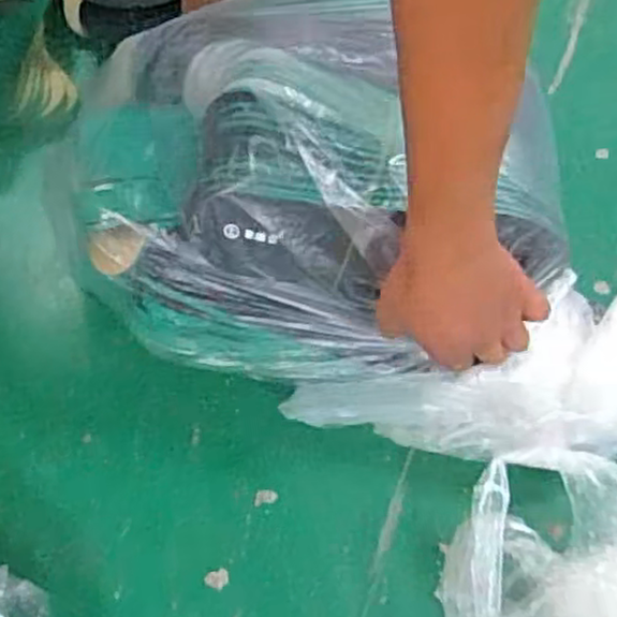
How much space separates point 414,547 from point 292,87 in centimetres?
36.8

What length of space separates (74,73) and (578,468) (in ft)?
2.229

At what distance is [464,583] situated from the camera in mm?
578

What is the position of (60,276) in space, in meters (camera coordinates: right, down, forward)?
(-0.246, -0.031, 0.745)

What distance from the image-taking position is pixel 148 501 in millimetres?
642

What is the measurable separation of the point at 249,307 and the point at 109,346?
22.1 centimetres

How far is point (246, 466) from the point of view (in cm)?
65.3

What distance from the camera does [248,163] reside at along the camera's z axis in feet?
1.650

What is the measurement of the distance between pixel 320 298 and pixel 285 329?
4.0 centimetres

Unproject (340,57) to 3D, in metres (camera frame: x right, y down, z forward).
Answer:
(0.020, -0.173, 0.556)

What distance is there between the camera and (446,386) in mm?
578

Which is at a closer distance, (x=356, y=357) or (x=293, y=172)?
(x=293, y=172)

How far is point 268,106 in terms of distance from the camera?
0.510 meters

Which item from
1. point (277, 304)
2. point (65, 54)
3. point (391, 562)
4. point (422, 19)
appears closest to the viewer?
point (422, 19)

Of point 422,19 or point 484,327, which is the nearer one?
point 422,19

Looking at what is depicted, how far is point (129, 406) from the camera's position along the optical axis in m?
0.693

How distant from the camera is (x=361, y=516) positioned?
633 millimetres

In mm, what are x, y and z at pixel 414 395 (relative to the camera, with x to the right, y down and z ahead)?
(79, 67, 593)

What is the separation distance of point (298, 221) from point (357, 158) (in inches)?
2.18

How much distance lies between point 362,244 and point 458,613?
11.20 inches

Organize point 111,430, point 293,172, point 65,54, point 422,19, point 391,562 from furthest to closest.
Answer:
point 65,54 > point 111,430 > point 391,562 > point 293,172 > point 422,19

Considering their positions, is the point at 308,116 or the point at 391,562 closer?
the point at 308,116

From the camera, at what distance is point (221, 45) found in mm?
551
